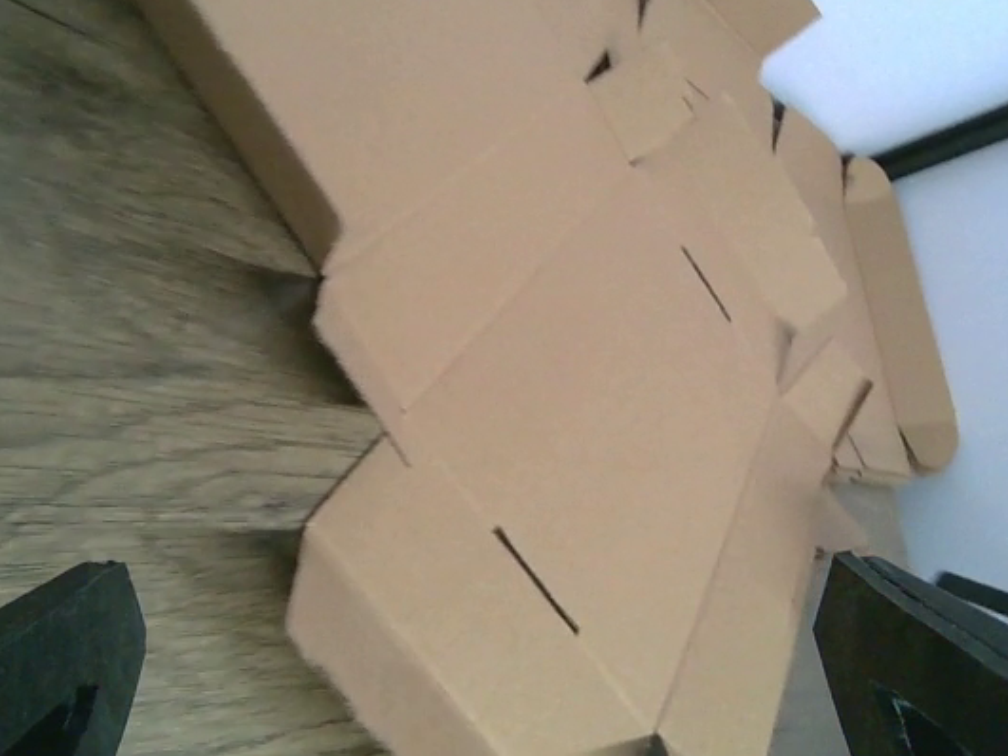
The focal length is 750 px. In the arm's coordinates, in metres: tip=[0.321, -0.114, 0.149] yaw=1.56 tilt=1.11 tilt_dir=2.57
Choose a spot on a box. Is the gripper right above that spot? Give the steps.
Box: at (587, 295)
Where the gripper would land: (67, 637)
Error right in the image ~ 0.217 m
Error up in the image ~ 0.170 m
Image right, in the arm's axes = (cos(yaw), sin(yaw)) = (cos(1.56), sin(1.56)) = (0.011, 1.000)
Image up, in the arm's axes = (-sin(yaw), cos(yaw)) = (-1.000, 0.011)
Move = error right * image right + error up * image up = 0.217 * (0.011, 1.000) + 0.170 * (-1.000, 0.011) = (-0.168, 0.219) m
New position = tip + move = (0.321, -0.114) + (-0.168, 0.219) = (0.153, 0.105) m
Length of the move = sqrt((-0.168)**2 + 0.219**2) = 0.276 m
Lined up (within 0.02 m)? 0.276 >= 0.02, so no
